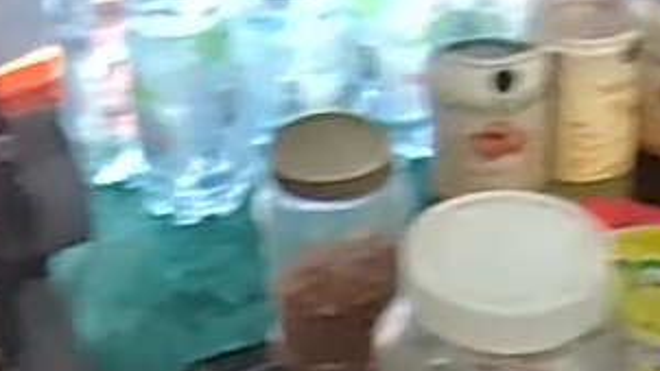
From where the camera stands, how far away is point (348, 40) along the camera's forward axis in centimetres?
84.3

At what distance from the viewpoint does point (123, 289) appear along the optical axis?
2.620ft

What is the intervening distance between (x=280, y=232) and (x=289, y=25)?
169 millimetres

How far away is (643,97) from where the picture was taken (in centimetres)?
76.5

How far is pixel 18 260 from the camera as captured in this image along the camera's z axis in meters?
0.544

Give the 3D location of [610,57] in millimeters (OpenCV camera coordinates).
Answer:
(148, -68, 728)

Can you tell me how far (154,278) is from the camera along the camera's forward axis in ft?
2.651

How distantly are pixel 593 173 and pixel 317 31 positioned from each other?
186mm

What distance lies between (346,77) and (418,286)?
302 mm

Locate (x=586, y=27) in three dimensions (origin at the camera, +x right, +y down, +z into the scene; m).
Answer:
(0.138, -0.085, 0.741)

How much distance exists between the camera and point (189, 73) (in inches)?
32.29

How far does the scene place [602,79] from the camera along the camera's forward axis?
2.400 ft

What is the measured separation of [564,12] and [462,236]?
22.6 cm

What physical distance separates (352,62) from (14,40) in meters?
0.201

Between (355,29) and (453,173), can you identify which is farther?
(355,29)

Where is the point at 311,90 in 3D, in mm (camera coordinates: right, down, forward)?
(-11, -57, 835)

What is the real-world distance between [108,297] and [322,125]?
0.187 metres

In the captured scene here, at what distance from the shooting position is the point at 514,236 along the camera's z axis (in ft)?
1.834

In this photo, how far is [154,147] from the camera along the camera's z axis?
837 millimetres
